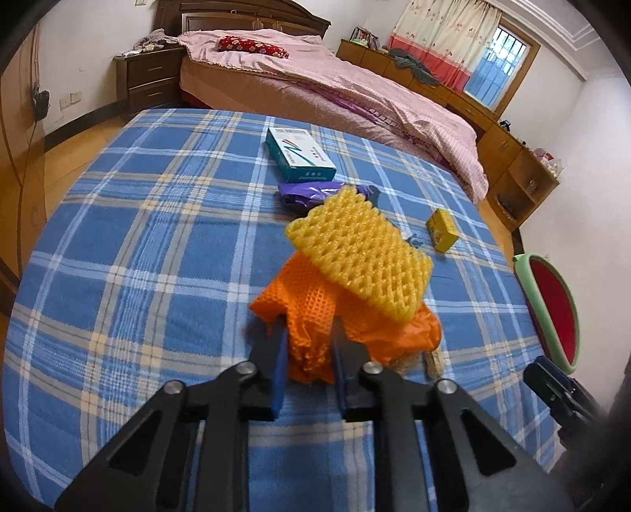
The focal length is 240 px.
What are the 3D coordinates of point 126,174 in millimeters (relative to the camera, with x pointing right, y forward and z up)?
(-176, 168, 81)

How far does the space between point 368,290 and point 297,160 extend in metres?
0.151

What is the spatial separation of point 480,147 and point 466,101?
602 millimetres

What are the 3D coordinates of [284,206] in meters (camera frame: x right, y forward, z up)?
(-0.023, 0.199, 0.045)

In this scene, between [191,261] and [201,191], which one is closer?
[191,261]

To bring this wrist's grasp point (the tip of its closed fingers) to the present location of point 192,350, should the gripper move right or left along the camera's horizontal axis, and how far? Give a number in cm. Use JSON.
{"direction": "left", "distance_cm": 6.5}

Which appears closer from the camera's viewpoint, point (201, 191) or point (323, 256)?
point (323, 256)

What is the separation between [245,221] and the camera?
0.584ft

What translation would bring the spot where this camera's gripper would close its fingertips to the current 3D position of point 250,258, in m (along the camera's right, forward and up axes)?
(-0.042, 0.029, 0.036)

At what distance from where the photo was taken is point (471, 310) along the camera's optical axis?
0.196 m

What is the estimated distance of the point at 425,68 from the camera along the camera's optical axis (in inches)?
84.52

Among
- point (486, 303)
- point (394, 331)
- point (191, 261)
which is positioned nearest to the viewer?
point (394, 331)

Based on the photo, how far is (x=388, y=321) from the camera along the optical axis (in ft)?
0.409

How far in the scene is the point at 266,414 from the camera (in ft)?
0.209

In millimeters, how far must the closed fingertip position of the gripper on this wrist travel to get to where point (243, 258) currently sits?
65

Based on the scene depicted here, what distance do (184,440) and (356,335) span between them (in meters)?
0.096

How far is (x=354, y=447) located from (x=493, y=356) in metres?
0.163

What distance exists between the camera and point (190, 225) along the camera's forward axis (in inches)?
6.30

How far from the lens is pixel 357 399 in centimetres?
6.7

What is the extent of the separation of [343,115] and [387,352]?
2.973ft

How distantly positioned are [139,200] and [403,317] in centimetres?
20.9

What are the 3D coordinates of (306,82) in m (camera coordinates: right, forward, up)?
(-0.028, 0.831, 0.758)

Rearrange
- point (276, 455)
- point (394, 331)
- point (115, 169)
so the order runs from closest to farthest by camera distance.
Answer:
point (276, 455), point (394, 331), point (115, 169)

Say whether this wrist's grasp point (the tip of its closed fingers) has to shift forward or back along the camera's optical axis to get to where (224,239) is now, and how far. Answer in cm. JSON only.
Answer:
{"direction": "forward", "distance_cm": 3.2}

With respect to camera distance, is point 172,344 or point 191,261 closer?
point 172,344

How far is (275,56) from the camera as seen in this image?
0.999m

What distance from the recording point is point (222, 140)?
0.238 m
